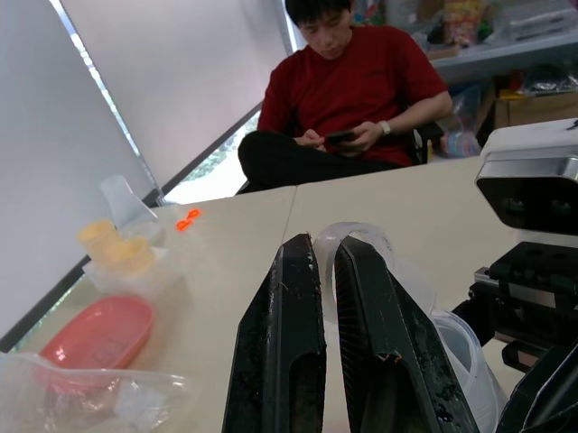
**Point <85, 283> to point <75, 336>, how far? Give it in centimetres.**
Just about 17 centimetres.

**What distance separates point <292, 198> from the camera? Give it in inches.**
Maybe 27 inches.

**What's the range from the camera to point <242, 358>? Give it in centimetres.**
About 6 centimetres from the camera.

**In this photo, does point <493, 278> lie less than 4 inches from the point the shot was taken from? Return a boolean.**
False

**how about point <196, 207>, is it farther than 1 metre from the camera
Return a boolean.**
False

